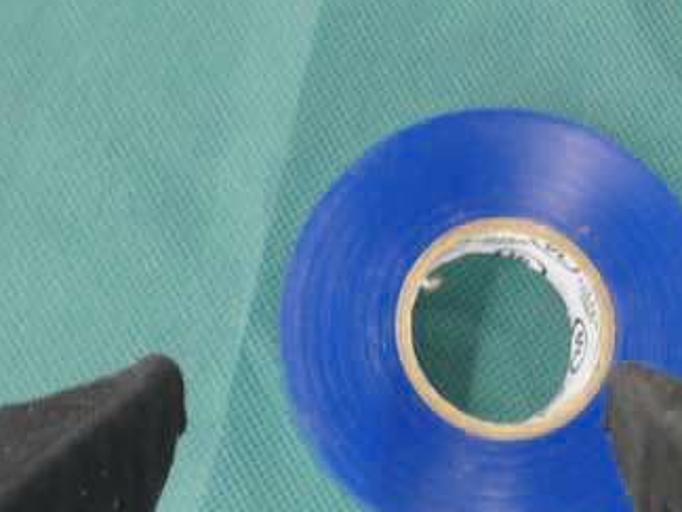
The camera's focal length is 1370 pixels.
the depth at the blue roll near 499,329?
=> Looks like 9.6 inches.
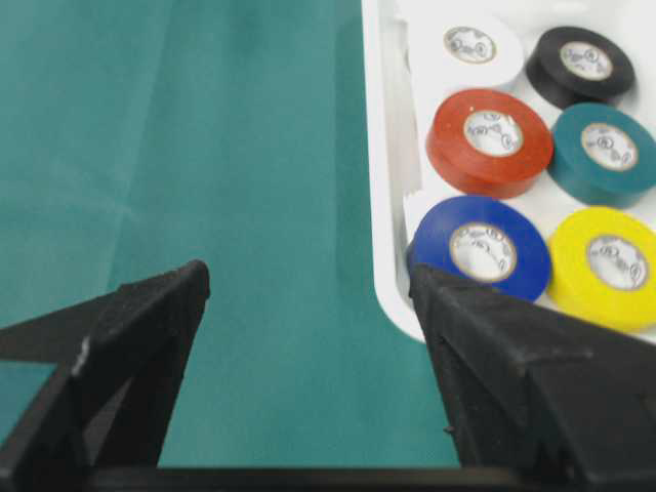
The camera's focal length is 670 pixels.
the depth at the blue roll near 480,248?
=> Looks like 14.4 inches.
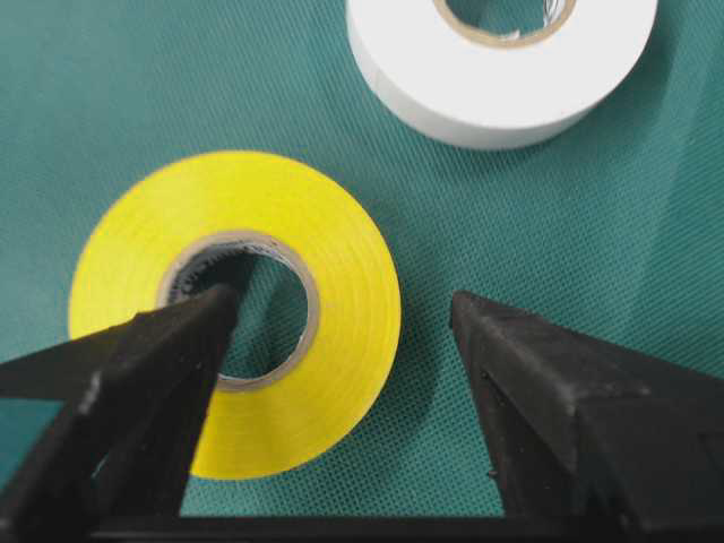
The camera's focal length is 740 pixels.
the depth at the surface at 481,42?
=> Looks like 6.9 inches.
